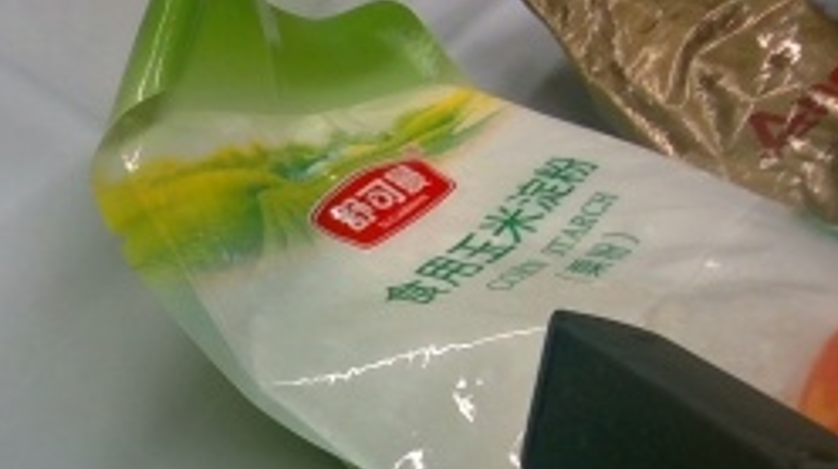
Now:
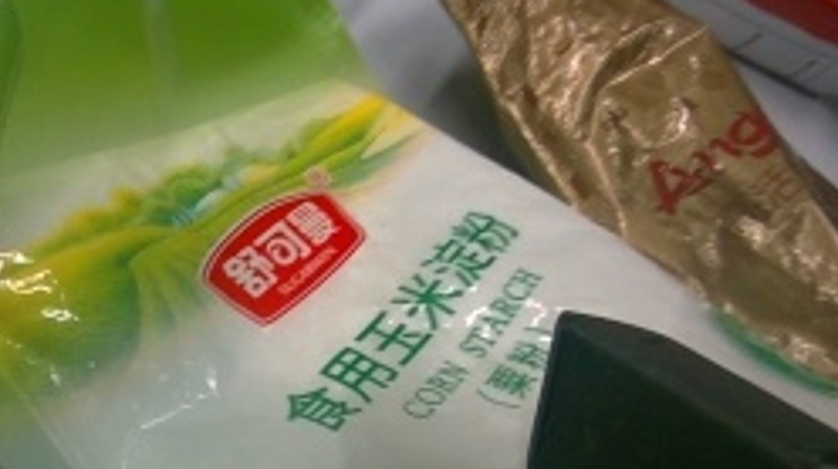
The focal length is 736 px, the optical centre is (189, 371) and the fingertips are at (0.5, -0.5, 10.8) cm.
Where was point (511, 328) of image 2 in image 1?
[590, 235]
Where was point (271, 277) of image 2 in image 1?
[371, 217]
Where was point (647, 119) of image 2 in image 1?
[743, 78]
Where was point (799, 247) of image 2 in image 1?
out of view
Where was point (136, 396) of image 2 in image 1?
[263, 285]
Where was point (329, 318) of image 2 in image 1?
[422, 241]
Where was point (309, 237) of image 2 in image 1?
[404, 189]
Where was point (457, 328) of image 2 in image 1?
[539, 240]
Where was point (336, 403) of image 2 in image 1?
[428, 288]
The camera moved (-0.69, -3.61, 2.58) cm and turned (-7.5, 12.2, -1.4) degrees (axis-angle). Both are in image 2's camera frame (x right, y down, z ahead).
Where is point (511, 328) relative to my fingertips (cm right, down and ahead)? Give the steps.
Same point in image 1: (590, 235)
Lens distortion: small
With the camera's turn undone = (590, 235) rotated by (7.5, -12.2, 1.4) degrees = (418, 156)
Parallax in y = 156 − 328 = -172 px
Pixels from centre = 156 − 371 = -215 px
Depth = (focal length × move down − pixels from centre × move ahead) / parallax = (736 × (-3.61) − (-215) × 2.58) / (-172) = (-2656.96 − (-554.7)) / (-172) = -2102.26 / (-172) = 12.2 cm
Right of the camera = (x − centre x) × depth / focal length = (511 − 189) × 12.2 / 736 = 5.3 cm
Down from the camera = (y − centre y) × depth / focal length = (328 − 371) × 12.2 / 736 = -0.7 cm
From the fingertips = (right, down, depth) − fingertips = (5.3, -0.7, 12.2) − (0.5, -0.5, 10.8) = (4.8, -0.2, 1.4) cm
Between the fingers? maybe
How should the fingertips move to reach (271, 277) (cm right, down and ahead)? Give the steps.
Same point in image 1: (371, 217)
Lens distortion: small
With the camera's turn undone = (371, 217) rotated by (7.5, -12.2, 1.4) degrees = (219, 122)
Parallax in y = 122 − 277 = -155 px
Pixels from centre = 122 − 371 = -249 px
Depth = (focal length × move down − pixels from centre × move ahead) / parallax = (736 × (-3.61) − (-249) × 2.58) / (-155) = (-2656.96 − (-642.42)) / (-155) = -2014.54 / (-155) = 13.0 cm
Right of the camera = (x − centre x) × depth / focal length = (271 − 189) × 13.0 / 736 = 1.4 cm
Down from the camera = (y − centre y) × depth / focal length = (277 − 371) × 13.0 / 736 = -1.7 cm
From the fingertips = (right, down, depth) − fingertips = (1.4, -1.7, 13.0) − (0.5, -0.5, 10.8) = (0.9, -1.2, 2.2) cm
Between the fingers? no
